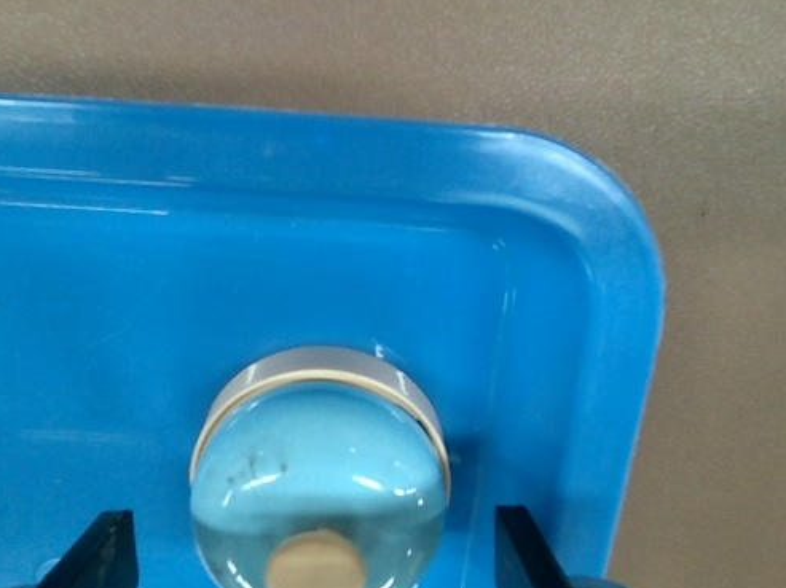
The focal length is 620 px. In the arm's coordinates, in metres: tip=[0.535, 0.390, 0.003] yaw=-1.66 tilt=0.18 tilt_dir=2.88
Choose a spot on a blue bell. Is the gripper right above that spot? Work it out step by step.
Blue bell: at (319, 490)
Spot straight below the gripper: (315, 520)
Offset right in the image: about 0.004 m
Offset up in the image: about 0.031 m
Image right, in the arm's axes = (cos(yaw), sin(yaw)) = (cos(-1.66), sin(-1.66)) = (-0.089, -0.996)
Image up, in the arm's axes = (-sin(yaw), cos(yaw)) = (0.996, -0.089)
Move = offset right * image right + offset up * image up = 0.004 * (-0.089, -0.996) + 0.031 * (0.996, -0.089) = (0.031, -0.007) m
Goal = tip + move = (0.535, 0.390) + (0.031, -0.007) = (0.566, 0.383) m
Length of the move = sqrt(0.031^2 + (-0.007)^2) = 0.032 m
Lined up (within 0.02 m)? 0.032 >= 0.02, so no
